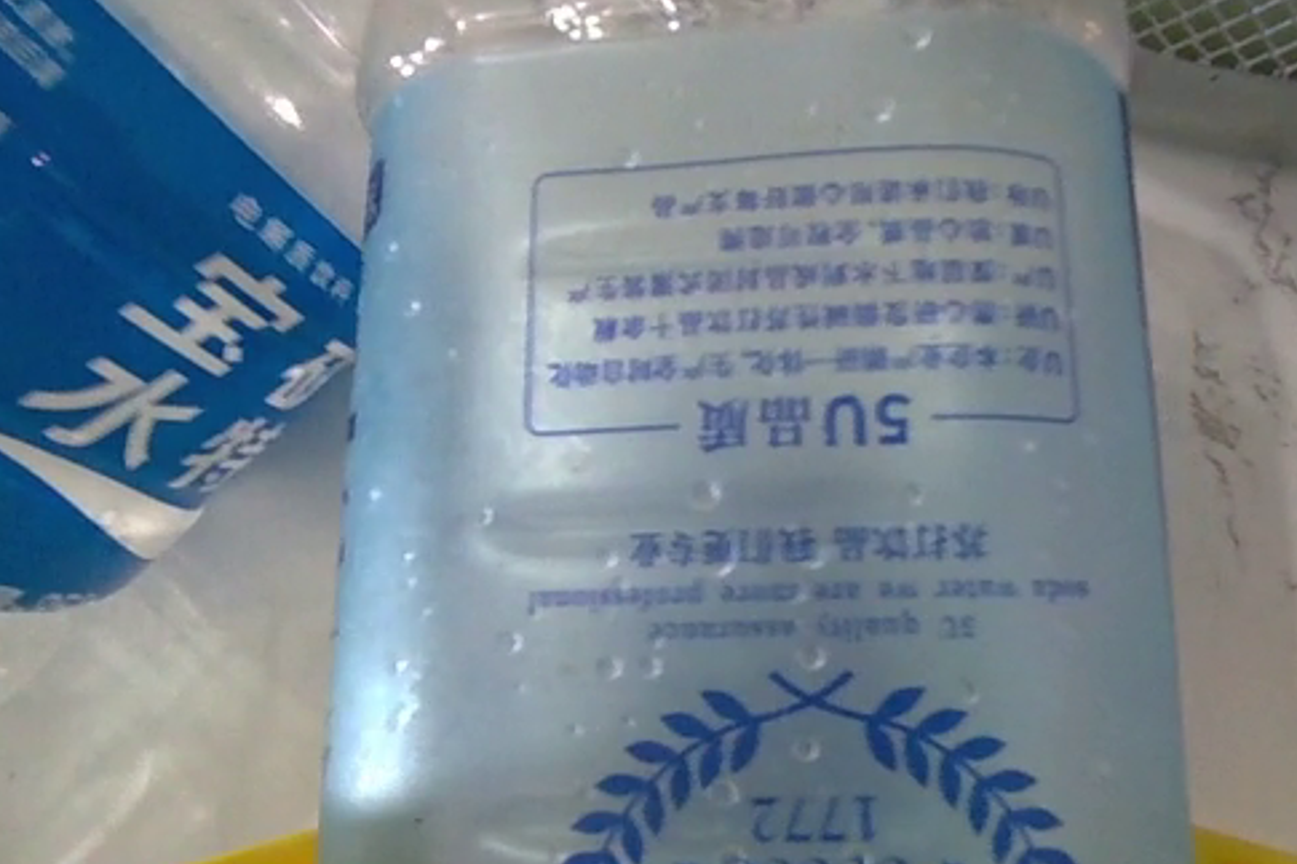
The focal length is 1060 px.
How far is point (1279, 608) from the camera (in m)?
0.109
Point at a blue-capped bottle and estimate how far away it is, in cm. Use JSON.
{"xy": [758, 761], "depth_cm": 5.9}
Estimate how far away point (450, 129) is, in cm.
6.9
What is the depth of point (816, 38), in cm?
6.7
